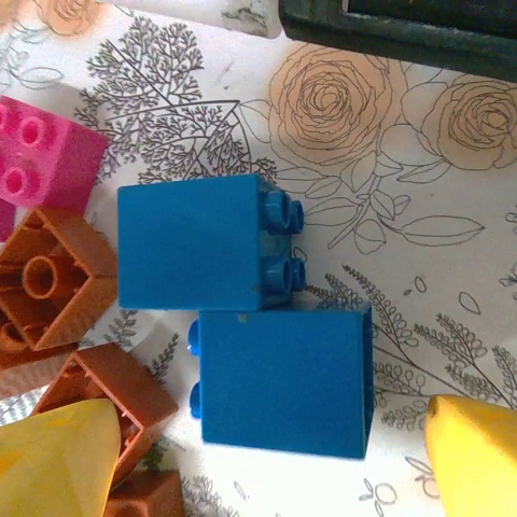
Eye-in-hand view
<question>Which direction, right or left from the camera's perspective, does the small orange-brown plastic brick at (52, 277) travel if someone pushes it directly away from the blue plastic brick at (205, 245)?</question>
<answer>Left.</answer>
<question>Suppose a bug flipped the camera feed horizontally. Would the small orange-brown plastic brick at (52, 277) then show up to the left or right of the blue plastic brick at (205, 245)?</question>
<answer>Right.</answer>
